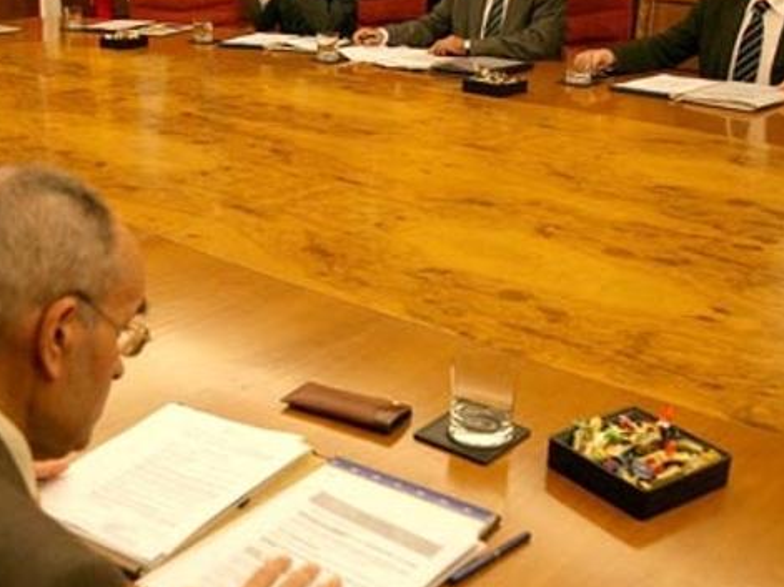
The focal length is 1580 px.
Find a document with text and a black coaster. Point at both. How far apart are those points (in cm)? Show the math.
Document with text: at (343, 546), depth ≈ 140.1 cm
Black coaster: at (463, 449), depth ≈ 155.7 cm
Gap across the image ≈ 15.4 cm
Depth gap = 155.7 − 140.1 = 15.6 cm
Distance = √(gap across the image² + depth gap²) = √(15.4² + 15.6²) = 21.9 cm
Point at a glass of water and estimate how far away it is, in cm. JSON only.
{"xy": [481, 398], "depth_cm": 159.7}
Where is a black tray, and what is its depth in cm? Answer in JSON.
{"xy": [626, 489], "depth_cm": 144.8}
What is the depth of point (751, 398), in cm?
168.9
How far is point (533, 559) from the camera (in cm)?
139.4
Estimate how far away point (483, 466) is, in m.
1.539
